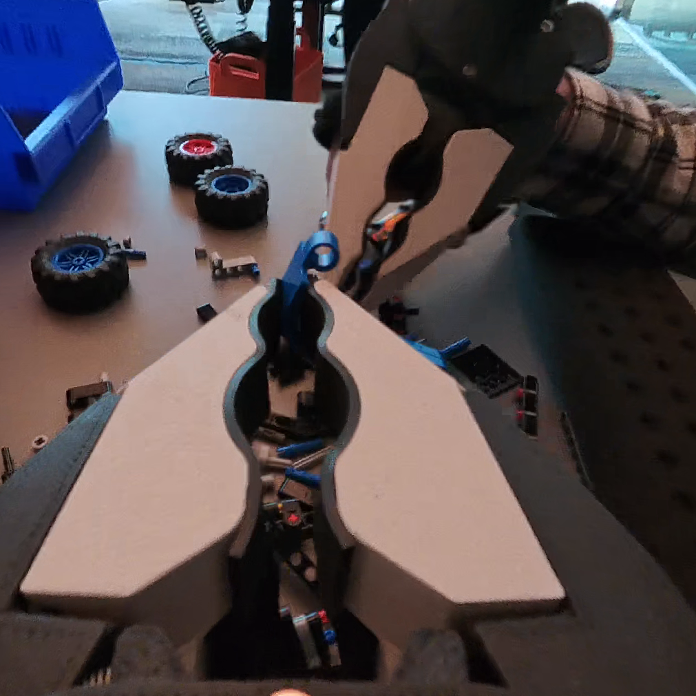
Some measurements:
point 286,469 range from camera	25.6 centimeters.
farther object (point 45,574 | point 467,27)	Point 467,27.
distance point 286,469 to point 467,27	20.5 centimeters.
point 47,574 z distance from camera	6.3 centimeters.
